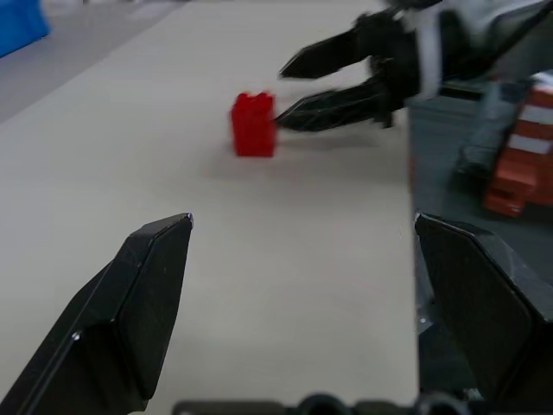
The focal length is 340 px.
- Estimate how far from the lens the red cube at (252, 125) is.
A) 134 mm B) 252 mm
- B)
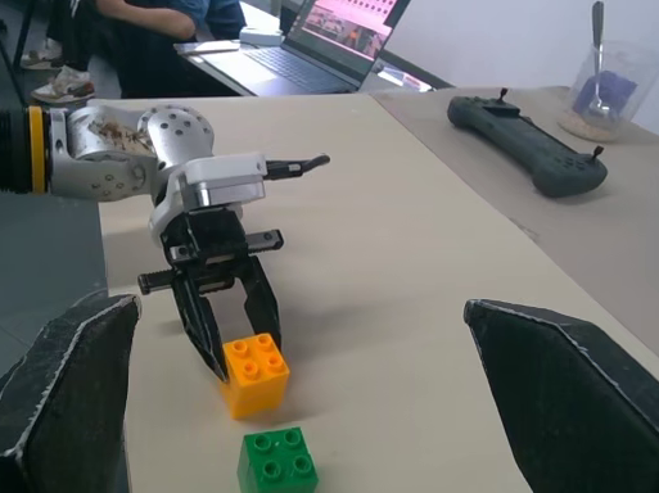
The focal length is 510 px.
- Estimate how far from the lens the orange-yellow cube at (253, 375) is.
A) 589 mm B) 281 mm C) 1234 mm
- B)
